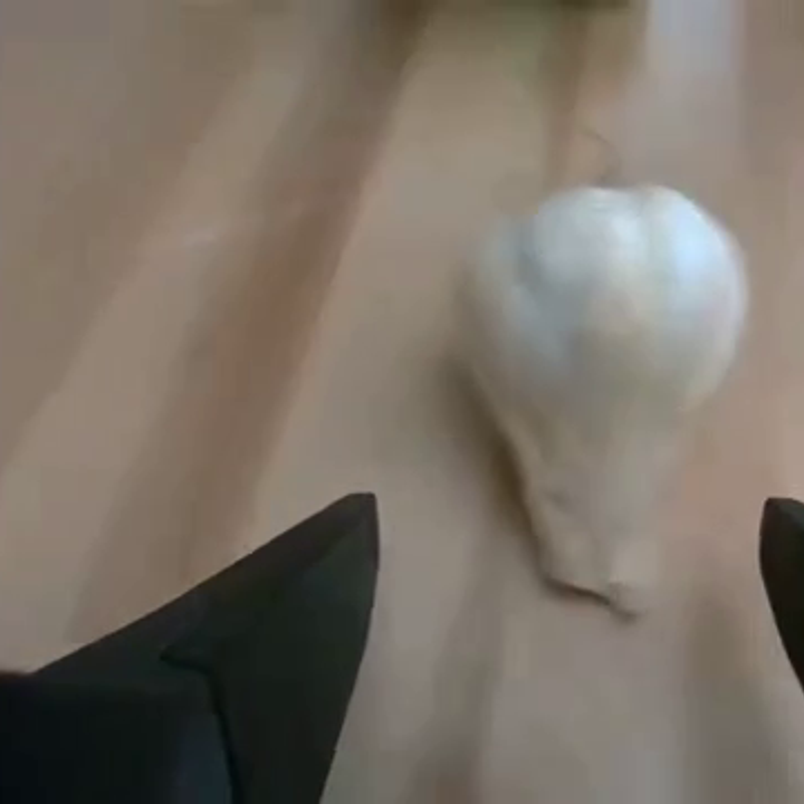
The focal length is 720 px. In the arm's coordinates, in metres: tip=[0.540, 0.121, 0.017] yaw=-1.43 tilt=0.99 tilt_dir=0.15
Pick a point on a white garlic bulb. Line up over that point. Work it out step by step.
White garlic bulb: at (604, 289)
Where the gripper would land: (570, 567)
Gap right in the picture ≈ 0.004 m
Gap up in the picture ≈ 0.030 m
Picture right, in the arm's axes = (cos(yaw), sin(yaw)) = (cos(-1.43), sin(-1.43)) = (0.140, -0.990)
Picture up, in the arm's axes = (-sin(yaw), cos(yaw)) = (0.990, 0.140)
Move = gap right * picture right + gap up * picture up = 0.004 * (0.140, -0.990) + 0.030 * (0.990, 0.140) = (0.030, 0.000) m
Goal = tip + move = (0.540, 0.121) + (0.030, 0.000) = (0.570, 0.121) m
Distance to move = sqrt(0.030^2 + 0.000^2) = 0.030 m
Lined up before the move (within 0.02 m)? 0.030 >= 0.02, so no
